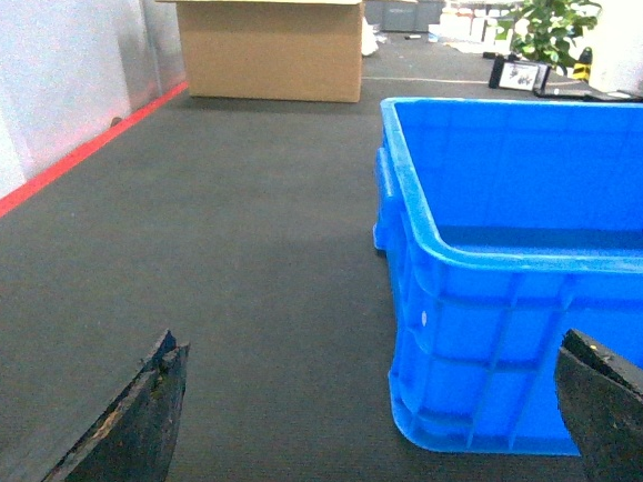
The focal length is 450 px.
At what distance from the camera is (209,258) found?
0.53 meters

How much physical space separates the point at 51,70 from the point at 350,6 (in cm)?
63.9

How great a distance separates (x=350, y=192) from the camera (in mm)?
701

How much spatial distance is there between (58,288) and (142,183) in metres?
0.28

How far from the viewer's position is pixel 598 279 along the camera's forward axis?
230 mm

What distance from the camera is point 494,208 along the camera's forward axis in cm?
55.4

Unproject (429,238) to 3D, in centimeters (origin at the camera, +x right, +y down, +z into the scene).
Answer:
(5.9, -0.1, 24.7)

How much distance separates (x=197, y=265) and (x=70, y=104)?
1.844 ft

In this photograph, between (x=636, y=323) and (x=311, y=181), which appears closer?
(x=636, y=323)

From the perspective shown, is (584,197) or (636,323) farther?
(584,197)

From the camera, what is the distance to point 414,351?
0.30 m

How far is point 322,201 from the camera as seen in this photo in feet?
2.20

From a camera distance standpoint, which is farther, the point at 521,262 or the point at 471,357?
the point at 471,357

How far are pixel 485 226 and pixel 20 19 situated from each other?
79.1 centimetres

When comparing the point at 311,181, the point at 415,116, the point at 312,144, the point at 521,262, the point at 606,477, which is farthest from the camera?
the point at 312,144

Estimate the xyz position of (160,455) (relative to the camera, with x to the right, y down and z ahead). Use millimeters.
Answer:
(-31, 42, 87)

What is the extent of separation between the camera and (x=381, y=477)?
30.3 centimetres

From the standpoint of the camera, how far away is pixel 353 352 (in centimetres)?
39.9

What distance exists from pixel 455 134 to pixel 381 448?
0.35m

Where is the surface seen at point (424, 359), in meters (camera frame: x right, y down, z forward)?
(0.066, 0.076, 0.283)

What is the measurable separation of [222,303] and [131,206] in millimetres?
288

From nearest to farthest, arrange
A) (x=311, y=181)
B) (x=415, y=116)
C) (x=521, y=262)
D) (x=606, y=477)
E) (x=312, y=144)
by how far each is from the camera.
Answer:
1. (x=606, y=477)
2. (x=521, y=262)
3. (x=415, y=116)
4. (x=311, y=181)
5. (x=312, y=144)

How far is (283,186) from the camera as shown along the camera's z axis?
2.369ft
